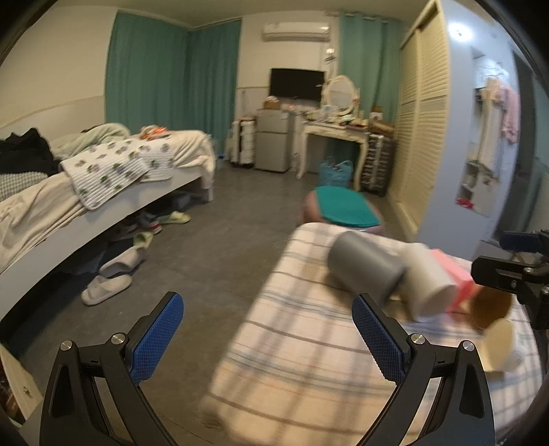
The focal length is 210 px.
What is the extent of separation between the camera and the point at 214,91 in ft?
8.97

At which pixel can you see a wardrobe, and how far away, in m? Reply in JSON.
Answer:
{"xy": [422, 113], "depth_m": 1.235}

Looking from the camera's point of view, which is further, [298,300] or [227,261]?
[227,261]

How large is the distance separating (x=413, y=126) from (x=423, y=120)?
22.6 centimetres

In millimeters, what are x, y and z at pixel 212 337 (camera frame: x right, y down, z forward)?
(-202, 382, 706)

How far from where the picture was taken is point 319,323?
223mm

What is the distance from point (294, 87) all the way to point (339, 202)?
2454 mm

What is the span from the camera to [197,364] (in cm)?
60.1

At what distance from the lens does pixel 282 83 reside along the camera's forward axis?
2.29 meters

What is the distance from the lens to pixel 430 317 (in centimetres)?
20.9

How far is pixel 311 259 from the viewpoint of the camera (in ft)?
1.06

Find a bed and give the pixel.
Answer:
[85,185]

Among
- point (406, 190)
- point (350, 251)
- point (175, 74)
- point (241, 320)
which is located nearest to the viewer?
point (350, 251)

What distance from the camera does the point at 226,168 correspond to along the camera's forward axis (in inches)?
106.60

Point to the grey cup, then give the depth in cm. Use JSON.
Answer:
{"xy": [365, 264], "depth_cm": 22.7}

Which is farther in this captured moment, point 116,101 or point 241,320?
point 116,101

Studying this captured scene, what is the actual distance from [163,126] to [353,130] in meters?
2.73

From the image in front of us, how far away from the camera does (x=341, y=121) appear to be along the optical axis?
81.47 inches

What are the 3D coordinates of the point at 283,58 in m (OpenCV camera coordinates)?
(0.235, -2.412, 2.122)

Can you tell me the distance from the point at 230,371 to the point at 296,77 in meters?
3.01
